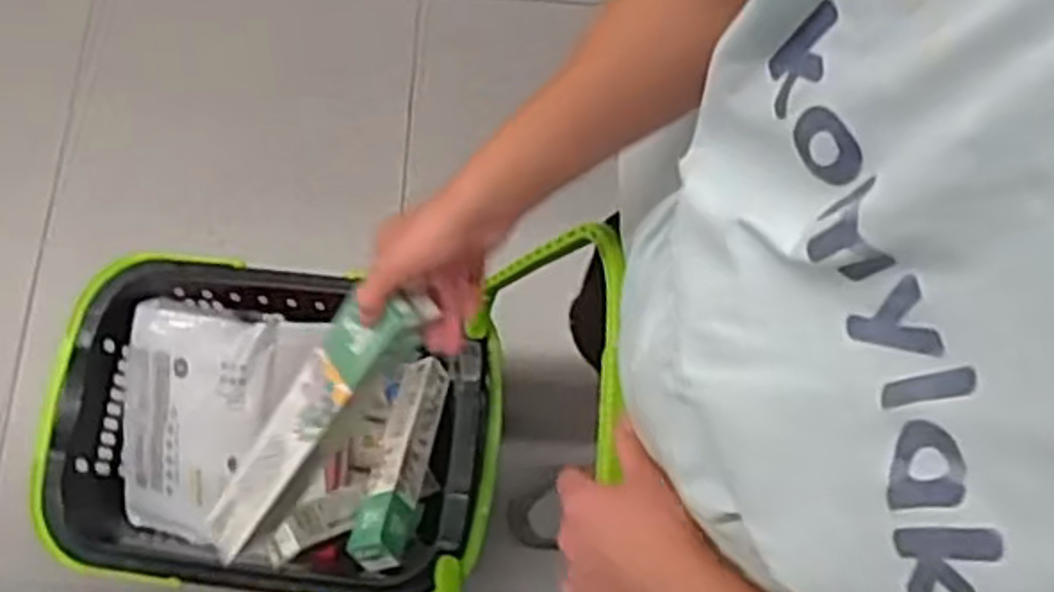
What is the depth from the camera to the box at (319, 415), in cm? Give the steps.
Edge pixels: (417, 298), (217, 556)
Real size across the view ≈ 25.4 cm
Size in the image = √((417 - 217)² + (556 - 298)²) = 326 px
Focal length ≈ 990 px
Depth = focal length × real size / size in the image = 990 × 25.4 / 326 = 77.1 cm
